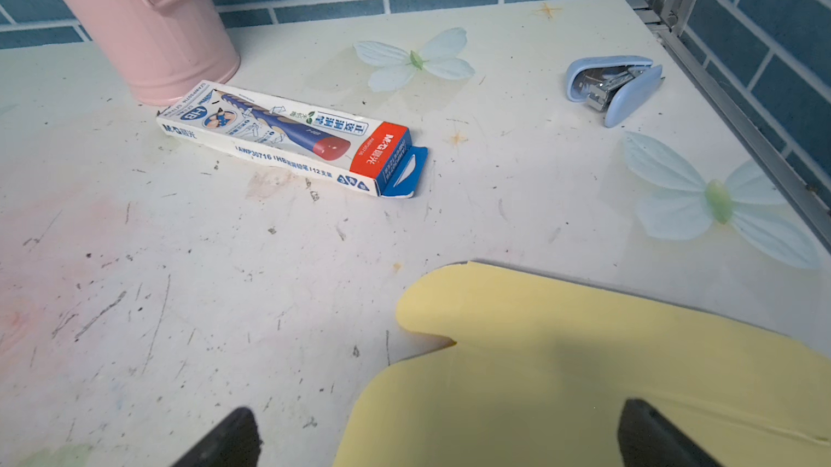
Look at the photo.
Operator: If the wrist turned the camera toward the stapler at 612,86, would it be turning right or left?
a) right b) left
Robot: a)
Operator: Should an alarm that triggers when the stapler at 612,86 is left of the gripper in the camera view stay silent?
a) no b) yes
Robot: b)
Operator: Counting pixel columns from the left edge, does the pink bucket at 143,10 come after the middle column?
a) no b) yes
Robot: a)
